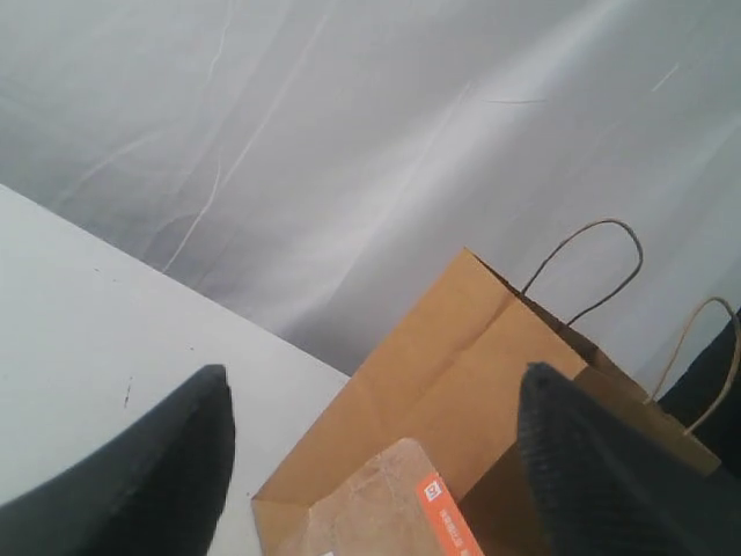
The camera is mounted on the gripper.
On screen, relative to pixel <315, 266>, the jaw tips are lower.
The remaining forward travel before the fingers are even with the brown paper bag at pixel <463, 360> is 21.8 cm.
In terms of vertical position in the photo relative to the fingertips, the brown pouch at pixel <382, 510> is further down.
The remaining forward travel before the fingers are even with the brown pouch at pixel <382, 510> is 13.3 cm.
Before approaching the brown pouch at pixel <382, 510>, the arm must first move 0.6 cm to the right and 16.0 cm down.
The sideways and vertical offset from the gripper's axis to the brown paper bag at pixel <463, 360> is 5.9 cm to the right and 12.2 cm down.
